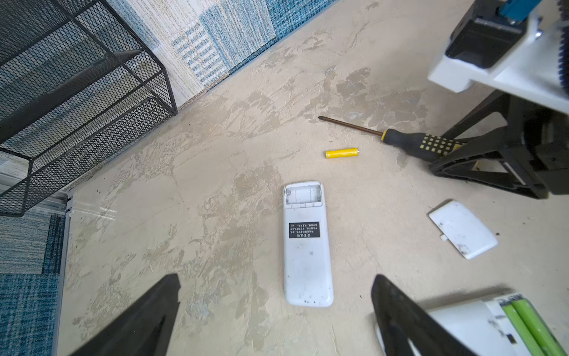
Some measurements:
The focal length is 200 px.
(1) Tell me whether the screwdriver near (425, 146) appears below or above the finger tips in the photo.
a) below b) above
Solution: b)
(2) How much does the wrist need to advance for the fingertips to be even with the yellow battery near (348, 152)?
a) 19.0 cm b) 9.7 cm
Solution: a)
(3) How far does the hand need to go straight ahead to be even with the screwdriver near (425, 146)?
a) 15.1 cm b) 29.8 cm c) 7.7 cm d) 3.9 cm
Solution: a)
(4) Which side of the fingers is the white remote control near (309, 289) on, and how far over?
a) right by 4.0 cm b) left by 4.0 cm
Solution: a)
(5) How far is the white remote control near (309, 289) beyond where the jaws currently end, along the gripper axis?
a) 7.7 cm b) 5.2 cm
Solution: a)
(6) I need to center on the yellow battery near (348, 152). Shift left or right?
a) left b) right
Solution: b)
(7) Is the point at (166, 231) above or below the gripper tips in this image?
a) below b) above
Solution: b)
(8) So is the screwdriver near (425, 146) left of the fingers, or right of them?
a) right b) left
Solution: a)
